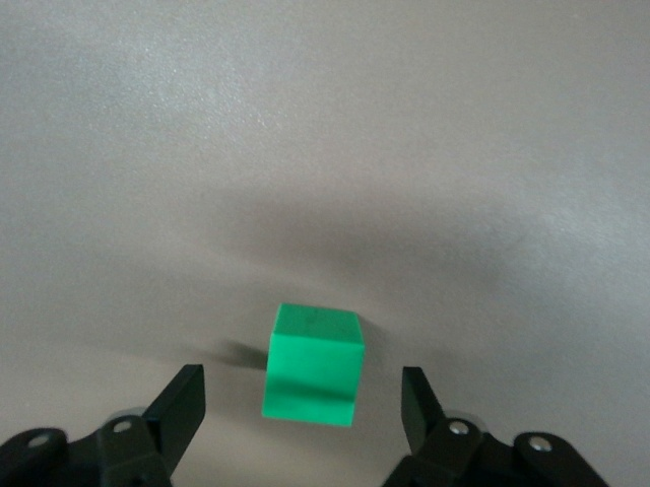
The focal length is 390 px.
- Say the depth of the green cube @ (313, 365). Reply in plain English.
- From the viewpoint of this photo, the green cube @ (313, 365) is 136 millimeters away.
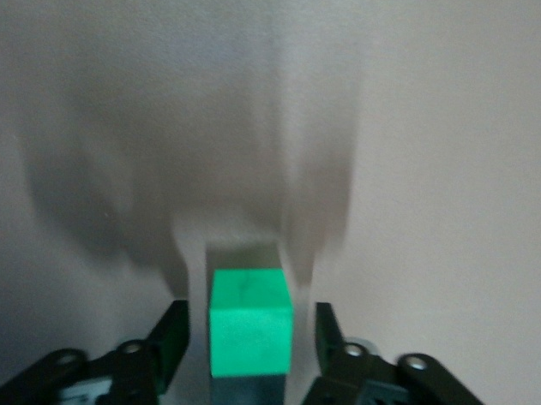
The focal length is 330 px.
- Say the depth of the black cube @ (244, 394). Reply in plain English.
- From the viewpoint of this photo, the black cube @ (244, 394) is 151 millimeters away.
